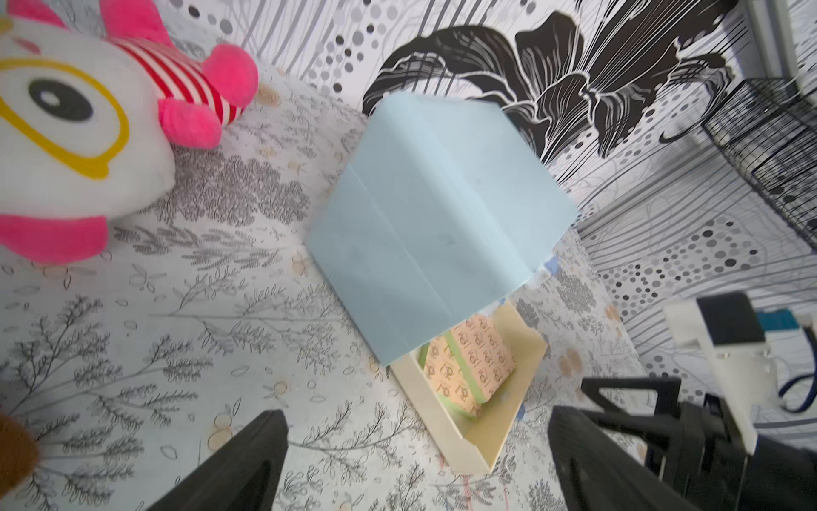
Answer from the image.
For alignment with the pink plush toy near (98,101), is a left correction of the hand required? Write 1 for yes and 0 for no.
1

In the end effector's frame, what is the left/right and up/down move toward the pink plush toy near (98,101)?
Move 7.0 inches left and 3.5 inches up.

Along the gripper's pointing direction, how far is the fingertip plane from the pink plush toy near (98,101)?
4.7 inches in the pointing direction.

